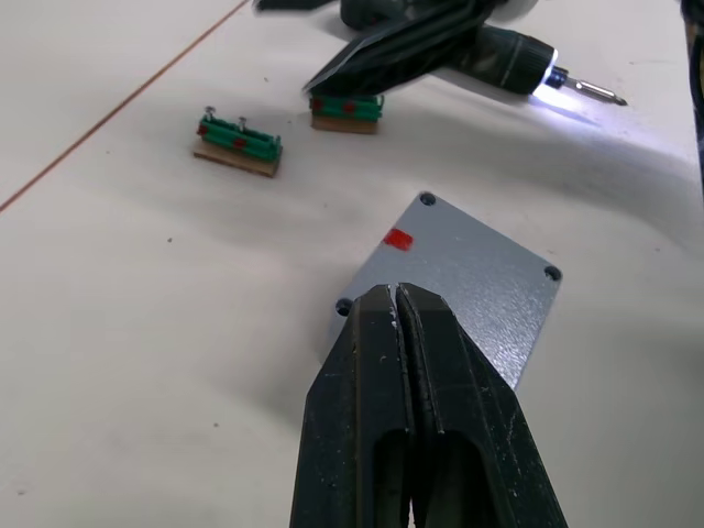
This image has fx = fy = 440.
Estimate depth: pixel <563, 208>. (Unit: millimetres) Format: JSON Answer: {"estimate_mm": 287}
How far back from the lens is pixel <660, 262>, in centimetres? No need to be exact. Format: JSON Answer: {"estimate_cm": 27}
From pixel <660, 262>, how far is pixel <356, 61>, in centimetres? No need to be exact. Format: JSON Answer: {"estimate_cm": 23}
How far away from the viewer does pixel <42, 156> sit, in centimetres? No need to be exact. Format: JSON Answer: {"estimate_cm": 25}
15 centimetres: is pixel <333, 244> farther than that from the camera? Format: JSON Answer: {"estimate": true}
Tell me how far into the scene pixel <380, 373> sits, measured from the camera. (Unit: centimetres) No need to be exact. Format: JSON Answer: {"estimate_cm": 6}
